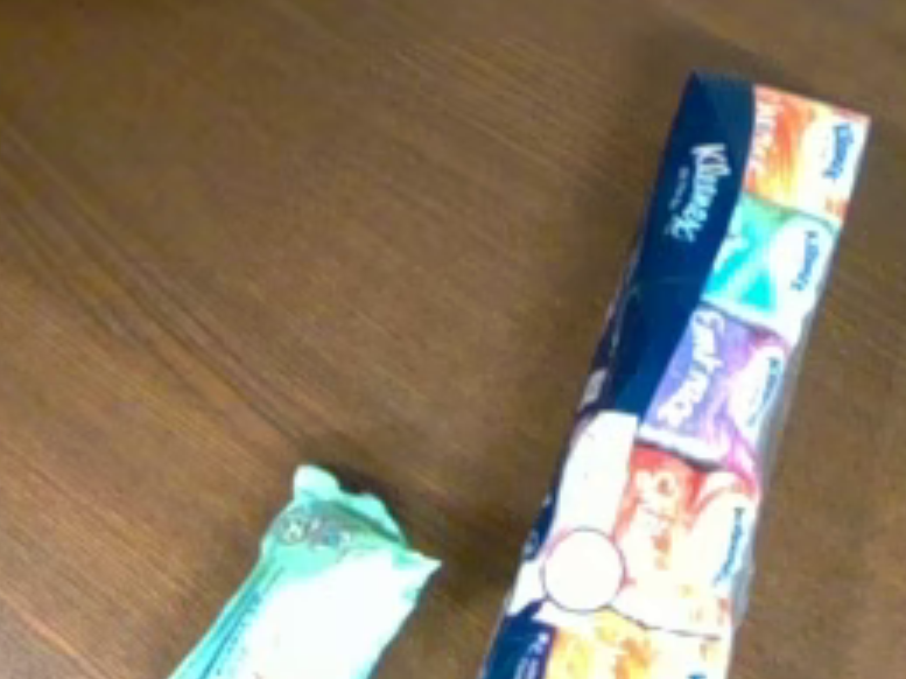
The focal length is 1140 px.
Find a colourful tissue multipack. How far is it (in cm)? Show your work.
Pixel: (613, 635)
Edge pixels: (574, 423), (767, 472)
Apparent span = √((767 - 574)² + (472 - 423)²) = 199 px
Physical span ≈ 6.7 cm
Depth = focal length · physical span / apparent span = 1140 · 6.7 / 199 = 38.4 cm
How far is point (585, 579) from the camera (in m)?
0.36
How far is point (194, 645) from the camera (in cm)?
41.3
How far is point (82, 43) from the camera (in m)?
0.54
